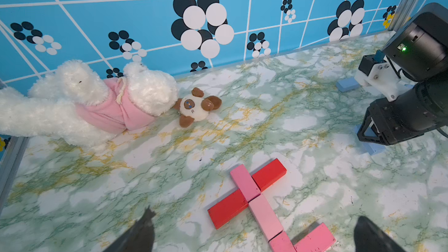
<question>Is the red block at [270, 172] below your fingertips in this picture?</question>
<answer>No.</answer>
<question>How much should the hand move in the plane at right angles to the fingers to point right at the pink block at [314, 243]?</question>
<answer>Right by 9.7 centimetres / down by 22.0 centimetres.</answer>
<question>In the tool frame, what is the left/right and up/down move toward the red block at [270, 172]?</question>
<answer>Right by 3.8 centimetres / down by 18.1 centimetres.</answer>
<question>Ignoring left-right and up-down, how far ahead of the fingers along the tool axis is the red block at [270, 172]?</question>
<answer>~23.0 centimetres.</answer>
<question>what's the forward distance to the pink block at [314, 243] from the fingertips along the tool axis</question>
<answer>~13.0 centimetres.</answer>
